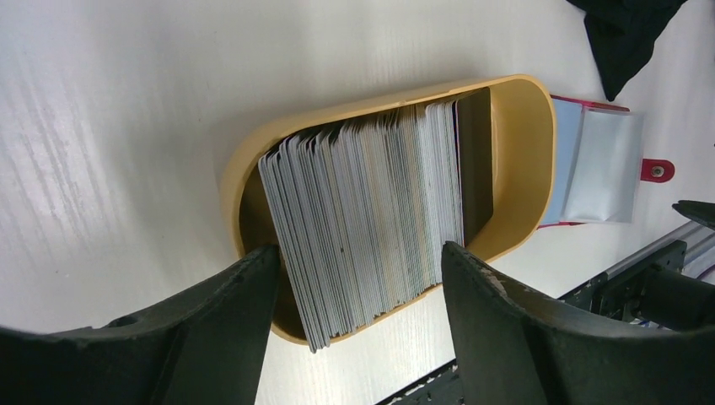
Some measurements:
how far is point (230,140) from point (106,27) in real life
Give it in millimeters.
59 millimeters

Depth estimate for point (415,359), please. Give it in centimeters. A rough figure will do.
27 centimeters

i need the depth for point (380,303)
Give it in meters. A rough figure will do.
0.17 meters

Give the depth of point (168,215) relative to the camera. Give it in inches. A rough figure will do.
6 inches

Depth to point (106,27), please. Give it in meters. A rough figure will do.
0.13 meters

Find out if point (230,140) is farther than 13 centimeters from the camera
yes

